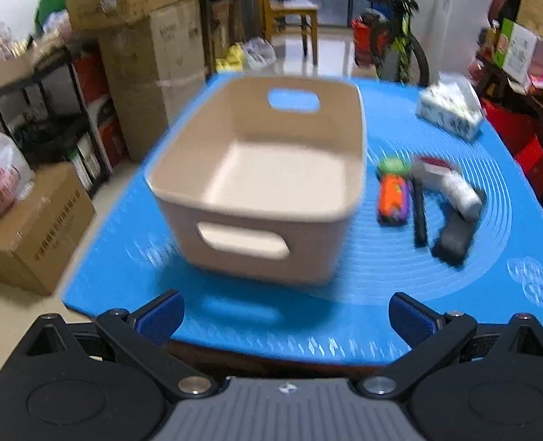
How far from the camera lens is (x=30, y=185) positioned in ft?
2.805

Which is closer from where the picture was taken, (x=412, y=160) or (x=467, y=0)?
(x=412, y=160)

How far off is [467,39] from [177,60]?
4.499 feet

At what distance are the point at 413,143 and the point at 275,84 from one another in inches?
10.54

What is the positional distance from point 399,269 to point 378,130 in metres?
0.311

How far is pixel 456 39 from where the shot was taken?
3.889ft

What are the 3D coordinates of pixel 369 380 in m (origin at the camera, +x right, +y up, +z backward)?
(0.021, -0.034, -0.059)

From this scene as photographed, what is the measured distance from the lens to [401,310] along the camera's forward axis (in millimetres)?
120

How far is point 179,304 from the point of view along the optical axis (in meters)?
0.127

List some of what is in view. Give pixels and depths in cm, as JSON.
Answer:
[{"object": "blue mat", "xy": [330, 344], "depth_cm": 28.3}]

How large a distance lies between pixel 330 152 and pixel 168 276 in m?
0.310

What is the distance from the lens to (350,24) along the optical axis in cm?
276.4

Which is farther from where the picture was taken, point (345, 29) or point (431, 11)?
point (345, 29)

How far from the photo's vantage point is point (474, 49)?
1177mm

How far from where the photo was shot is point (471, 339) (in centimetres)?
7.7

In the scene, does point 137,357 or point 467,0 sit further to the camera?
point 467,0

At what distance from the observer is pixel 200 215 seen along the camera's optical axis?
26.2 centimetres

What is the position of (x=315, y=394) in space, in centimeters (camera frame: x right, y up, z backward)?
(0.8, -3.5, -5.6)
